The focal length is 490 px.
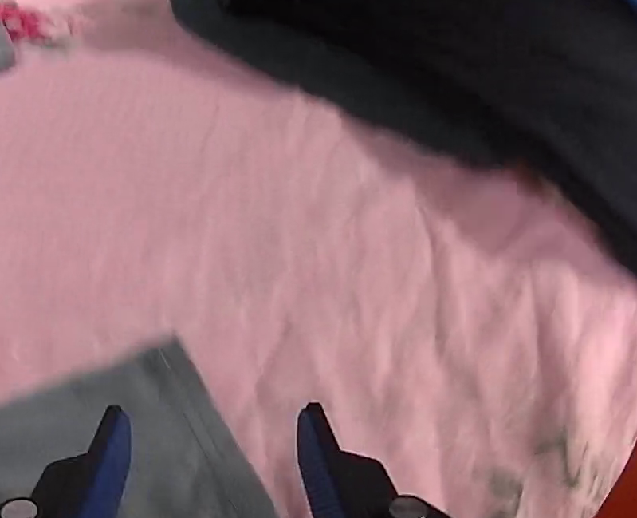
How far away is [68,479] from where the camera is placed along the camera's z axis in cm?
7.8

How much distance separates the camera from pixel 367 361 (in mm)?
225

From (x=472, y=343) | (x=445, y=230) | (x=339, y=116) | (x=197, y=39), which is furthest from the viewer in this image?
(x=197, y=39)

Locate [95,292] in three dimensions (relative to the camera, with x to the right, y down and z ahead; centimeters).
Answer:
(-10.9, 1.6, 22.2)

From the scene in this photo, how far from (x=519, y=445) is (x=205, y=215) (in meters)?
0.20

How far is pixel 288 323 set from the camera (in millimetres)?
231

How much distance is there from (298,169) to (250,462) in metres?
0.18

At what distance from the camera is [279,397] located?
20.8 centimetres

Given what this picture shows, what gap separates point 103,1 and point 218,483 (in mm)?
442

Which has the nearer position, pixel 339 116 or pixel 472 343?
pixel 472 343

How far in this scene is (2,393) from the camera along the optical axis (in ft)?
0.60

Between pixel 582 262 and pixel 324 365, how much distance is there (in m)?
0.16

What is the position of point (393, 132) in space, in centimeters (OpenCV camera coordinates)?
(5.1, -8.3, 31.4)

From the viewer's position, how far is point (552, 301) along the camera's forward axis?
0.792ft

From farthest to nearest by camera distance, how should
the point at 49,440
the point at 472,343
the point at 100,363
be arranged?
the point at 472,343
the point at 100,363
the point at 49,440

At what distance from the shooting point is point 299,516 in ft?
0.58

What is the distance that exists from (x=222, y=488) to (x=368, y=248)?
0.14 m

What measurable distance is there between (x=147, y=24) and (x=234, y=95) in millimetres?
138

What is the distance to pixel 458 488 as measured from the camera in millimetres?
184

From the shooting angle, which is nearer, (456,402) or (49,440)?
(49,440)

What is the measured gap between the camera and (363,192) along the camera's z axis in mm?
292

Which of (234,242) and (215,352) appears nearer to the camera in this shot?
(215,352)

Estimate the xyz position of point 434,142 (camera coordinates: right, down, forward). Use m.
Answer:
(0.076, -0.075, 0.305)
